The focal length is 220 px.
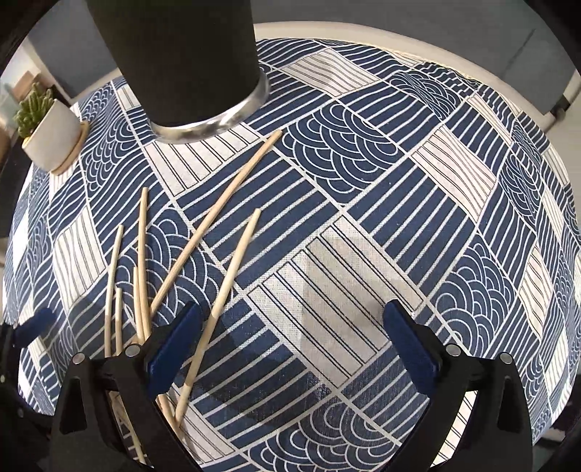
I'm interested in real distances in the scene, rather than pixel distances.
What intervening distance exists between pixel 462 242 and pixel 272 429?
170mm

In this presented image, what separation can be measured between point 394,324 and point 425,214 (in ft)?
0.259

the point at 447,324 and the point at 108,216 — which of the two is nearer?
the point at 447,324

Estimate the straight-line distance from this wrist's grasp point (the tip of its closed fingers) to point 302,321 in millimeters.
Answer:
18

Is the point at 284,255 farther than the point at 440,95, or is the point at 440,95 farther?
the point at 440,95

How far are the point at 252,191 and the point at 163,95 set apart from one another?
0.097m

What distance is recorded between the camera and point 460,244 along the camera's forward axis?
121 millimetres

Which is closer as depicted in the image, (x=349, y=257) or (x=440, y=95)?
(x=349, y=257)

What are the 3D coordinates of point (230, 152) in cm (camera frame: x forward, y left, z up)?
(14.2, 4.1, 6.2)

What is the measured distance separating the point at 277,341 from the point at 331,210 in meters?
0.080

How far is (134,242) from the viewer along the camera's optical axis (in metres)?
0.126

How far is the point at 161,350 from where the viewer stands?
0.066 metres

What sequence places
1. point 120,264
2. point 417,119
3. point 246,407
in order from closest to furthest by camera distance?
1. point 246,407
2. point 120,264
3. point 417,119

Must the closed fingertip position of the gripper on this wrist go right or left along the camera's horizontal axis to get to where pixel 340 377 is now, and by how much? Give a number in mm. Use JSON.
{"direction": "right", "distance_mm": 26}

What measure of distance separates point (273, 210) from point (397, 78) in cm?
20.2

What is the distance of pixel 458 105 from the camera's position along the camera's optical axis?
6.29 inches

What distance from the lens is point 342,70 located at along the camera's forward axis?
0.172 m

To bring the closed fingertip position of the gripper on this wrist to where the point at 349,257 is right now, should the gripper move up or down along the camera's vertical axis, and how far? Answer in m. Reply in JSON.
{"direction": "up", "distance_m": 0.028}

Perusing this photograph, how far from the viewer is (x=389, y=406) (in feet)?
0.314

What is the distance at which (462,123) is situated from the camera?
0.501 feet

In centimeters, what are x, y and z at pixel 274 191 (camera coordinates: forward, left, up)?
(13.3, 0.9, 3.0)

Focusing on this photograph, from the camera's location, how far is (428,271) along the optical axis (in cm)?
11.8

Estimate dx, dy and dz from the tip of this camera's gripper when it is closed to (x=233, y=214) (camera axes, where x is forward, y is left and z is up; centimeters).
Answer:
(0.1, 3.5, 5.3)

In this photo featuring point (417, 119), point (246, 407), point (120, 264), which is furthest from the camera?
point (417, 119)

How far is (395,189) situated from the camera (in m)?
0.133

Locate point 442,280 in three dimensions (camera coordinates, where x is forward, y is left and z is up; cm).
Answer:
(11.6, -9.6, -2.5)

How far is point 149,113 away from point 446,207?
0.781 ft
